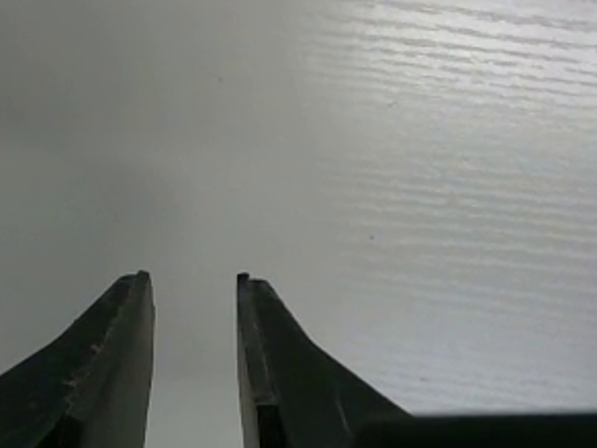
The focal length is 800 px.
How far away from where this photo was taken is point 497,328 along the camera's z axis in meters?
0.211

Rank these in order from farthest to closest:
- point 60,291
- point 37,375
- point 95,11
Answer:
point 60,291, point 95,11, point 37,375

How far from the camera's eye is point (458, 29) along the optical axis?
18.8 cm

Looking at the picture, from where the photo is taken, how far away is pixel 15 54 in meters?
0.185

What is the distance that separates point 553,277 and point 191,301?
9.1 cm

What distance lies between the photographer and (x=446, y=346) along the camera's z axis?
21.2cm

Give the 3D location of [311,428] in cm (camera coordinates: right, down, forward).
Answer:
(0.1, 2.0, 7.9)

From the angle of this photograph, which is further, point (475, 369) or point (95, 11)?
point (475, 369)

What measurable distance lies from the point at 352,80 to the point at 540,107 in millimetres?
45

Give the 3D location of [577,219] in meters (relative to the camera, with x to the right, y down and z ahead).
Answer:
(0.068, -0.001, 0.204)

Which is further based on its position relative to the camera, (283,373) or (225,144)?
(225,144)

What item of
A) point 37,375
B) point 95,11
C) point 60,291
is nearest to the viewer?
point 37,375

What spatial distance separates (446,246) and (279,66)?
0.061m

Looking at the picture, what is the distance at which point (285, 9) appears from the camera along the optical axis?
0.607ft

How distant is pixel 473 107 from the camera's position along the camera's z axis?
0.636ft

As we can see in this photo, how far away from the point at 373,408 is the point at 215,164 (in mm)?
117

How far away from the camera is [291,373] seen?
96 millimetres

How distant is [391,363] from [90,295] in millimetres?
80

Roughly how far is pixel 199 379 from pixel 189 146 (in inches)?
2.46

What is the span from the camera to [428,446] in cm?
3.6

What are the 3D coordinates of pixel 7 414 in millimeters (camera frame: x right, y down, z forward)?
(-30, 20, 82)

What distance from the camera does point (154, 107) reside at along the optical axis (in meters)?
0.190

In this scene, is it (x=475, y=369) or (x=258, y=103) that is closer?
(x=258, y=103)
